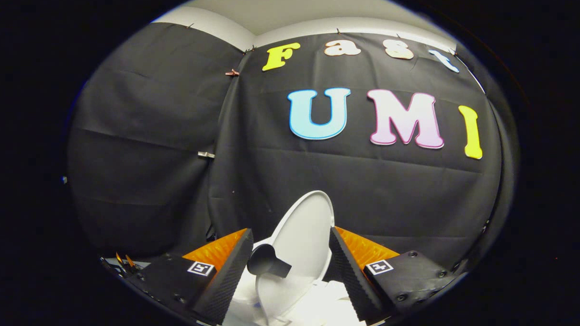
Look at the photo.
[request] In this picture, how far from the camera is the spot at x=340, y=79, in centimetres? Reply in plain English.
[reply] About 71.7 centimeters from the camera.
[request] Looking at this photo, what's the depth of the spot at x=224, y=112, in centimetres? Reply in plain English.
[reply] Somewhere near 93.1 centimeters.
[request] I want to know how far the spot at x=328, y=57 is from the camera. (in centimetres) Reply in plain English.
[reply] 76.5 centimeters or so.
